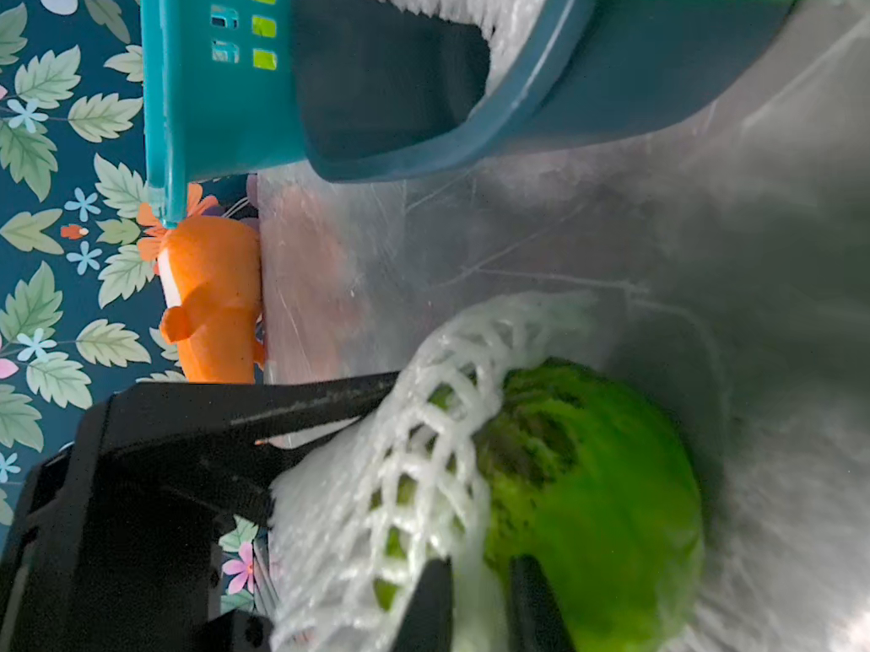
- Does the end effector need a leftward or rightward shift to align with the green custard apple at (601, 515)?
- right
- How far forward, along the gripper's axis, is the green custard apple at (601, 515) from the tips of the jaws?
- 13 millimetres
